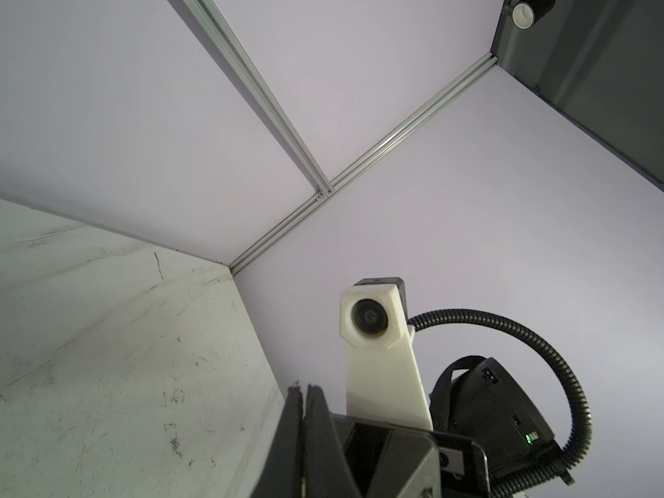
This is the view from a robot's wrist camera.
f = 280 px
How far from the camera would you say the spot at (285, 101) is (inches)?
20.7 inches
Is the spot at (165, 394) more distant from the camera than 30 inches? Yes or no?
No
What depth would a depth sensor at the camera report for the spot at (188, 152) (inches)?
19.8 inches
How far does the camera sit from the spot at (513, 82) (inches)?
30.8 inches
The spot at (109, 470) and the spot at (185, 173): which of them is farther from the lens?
The spot at (185, 173)
